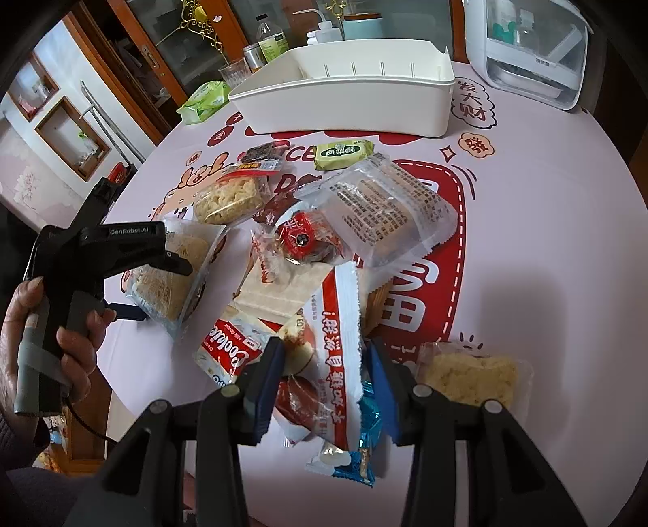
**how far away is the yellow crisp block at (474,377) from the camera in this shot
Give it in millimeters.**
Looks like 127 millimeters.

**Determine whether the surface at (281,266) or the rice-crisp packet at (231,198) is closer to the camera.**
The surface at (281,266).

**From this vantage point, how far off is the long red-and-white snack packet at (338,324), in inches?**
The long red-and-white snack packet at (338,324) sits about 4.3 inches away.

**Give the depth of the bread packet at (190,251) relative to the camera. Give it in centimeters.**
The bread packet at (190,251) sits about 23.6 centimeters away.

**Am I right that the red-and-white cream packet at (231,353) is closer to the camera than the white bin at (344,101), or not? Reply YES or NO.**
YES

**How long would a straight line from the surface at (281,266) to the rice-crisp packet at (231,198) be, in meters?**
Somewhere around 0.119 meters.

